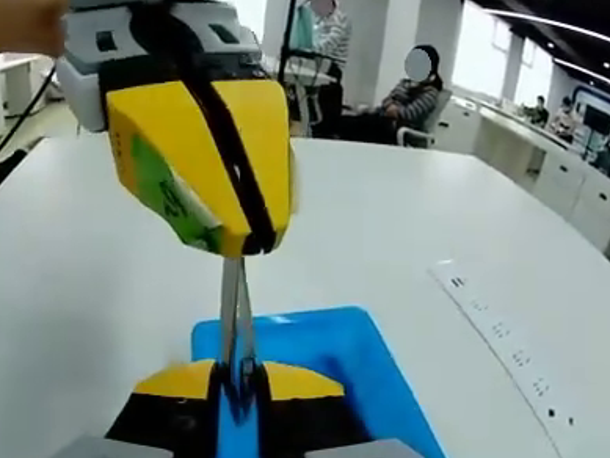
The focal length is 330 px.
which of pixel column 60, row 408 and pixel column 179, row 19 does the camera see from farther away Pixel column 60, row 408.
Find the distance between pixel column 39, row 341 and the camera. 18.4 cm.
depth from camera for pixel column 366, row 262 37.1 cm.
